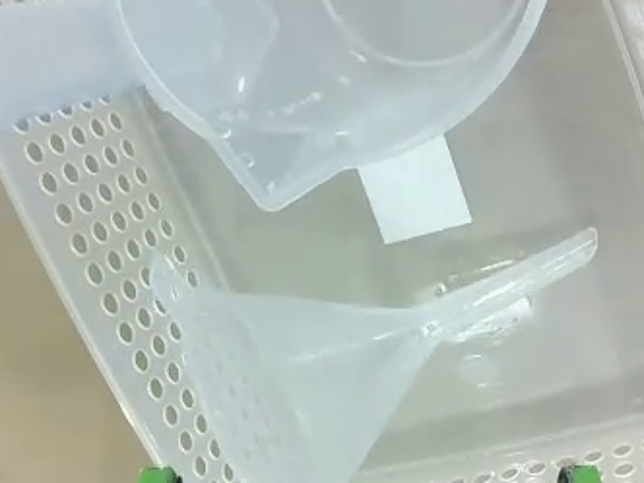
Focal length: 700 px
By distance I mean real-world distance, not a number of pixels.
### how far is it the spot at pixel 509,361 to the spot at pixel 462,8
0.139 m

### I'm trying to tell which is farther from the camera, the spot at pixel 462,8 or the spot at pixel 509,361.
the spot at pixel 509,361

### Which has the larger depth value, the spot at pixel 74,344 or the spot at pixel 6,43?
the spot at pixel 74,344

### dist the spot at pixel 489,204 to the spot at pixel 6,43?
0.175 m

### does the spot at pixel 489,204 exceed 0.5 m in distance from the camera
nope

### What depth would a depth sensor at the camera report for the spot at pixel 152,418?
0.245 m

